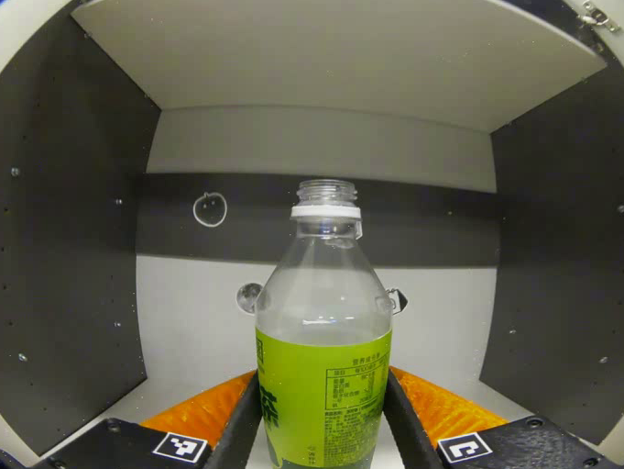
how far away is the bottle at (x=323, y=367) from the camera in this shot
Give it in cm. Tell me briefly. From where the picture was taken, the bottle at (x=323, y=367) is about 9.7 cm away.
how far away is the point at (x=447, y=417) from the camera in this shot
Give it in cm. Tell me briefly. From where the picture was taken, the point at (x=447, y=417) is about 8.2 cm away.
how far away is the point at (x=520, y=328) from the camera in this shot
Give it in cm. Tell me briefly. From where the picture was taken, the point at (x=520, y=328) is about 27.2 cm away.
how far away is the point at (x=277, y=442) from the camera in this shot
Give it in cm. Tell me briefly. From where the picture was taken, the point at (x=277, y=442) is about 10.7 cm away.
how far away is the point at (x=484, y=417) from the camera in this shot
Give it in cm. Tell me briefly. From where the picture was taken, the point at (x=484, y=417) is about 7.6 cm away.
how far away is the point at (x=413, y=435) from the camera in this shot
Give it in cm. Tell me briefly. From where the picture was taken, the point at (x=413, y=435) is about 7.5 cm away.
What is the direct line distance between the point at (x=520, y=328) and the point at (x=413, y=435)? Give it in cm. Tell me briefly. The real-world distance between the point at (x=520, y=328) and the point at (x=413, y=435) is approximately 29.6 cm.
